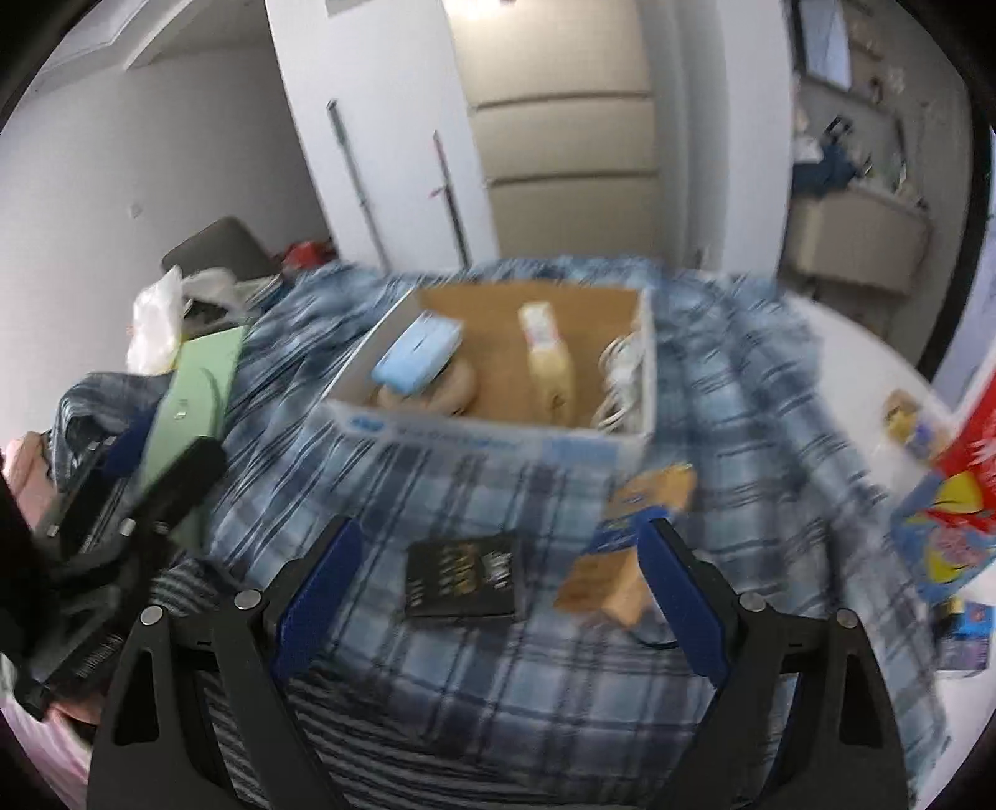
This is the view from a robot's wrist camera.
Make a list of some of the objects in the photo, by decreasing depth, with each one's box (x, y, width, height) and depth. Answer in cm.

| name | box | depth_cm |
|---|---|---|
| gray chair | [161, 216, 120, 66] | 81.1 |
| white cardboard box | [324, 289, 333, 186] | 30.5 |
| brown tape roll | [377, 358, 100, 58] | 29.8 |
| small blue box | [371, 312, 92, 85] | 29.6 |
| white cable | [592, 334, 50, 98] | 29.3 |
| beige bottle | [519, 302, 57, 125] | 24.0 |
| black box | [405, 533, 118, 88] | 18.7 |
| brown cardboard package | [554, 465, 142, 162] | 14.9 |
| green board | [139, 327, 107, 226] | 13.1 |

